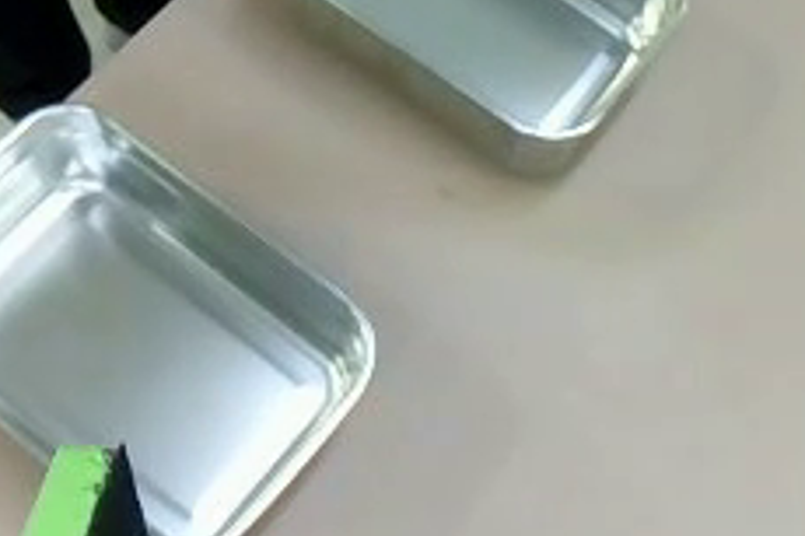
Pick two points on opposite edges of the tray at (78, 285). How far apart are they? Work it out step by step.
Real size: about 12.8 cm
Opposite edges: (30, 445), (217, 204)
Size in the image = sqrt((217 - 30)^2 + (445 - 204)^2) = 305 px
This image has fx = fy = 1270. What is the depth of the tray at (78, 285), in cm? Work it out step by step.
Distance = focal length * real size / size in the image = 1270 * 12.8 / 305 = 53.3 cm
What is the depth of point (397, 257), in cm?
57.6
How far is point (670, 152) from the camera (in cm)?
61.8
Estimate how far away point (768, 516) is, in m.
0.53
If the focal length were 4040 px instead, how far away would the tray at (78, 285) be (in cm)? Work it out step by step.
Distance = focal length * real size / size in the image = 4040 * 12.8 / 305 = 169.5 cm
